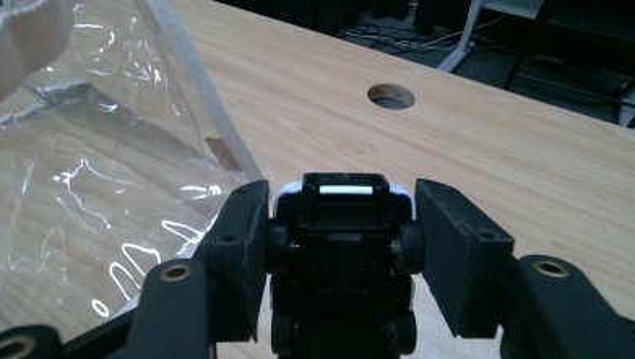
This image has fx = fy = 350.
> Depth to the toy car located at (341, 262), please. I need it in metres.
approximately 0.09 metres
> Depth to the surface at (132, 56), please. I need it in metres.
approximately 0.40 metres
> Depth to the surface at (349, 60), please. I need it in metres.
approximately 0.41 metres
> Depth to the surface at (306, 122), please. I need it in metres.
approximately 0.33 metres
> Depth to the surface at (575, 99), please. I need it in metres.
approximately 1.52 metres
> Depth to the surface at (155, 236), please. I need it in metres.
approximately 0.23 metres
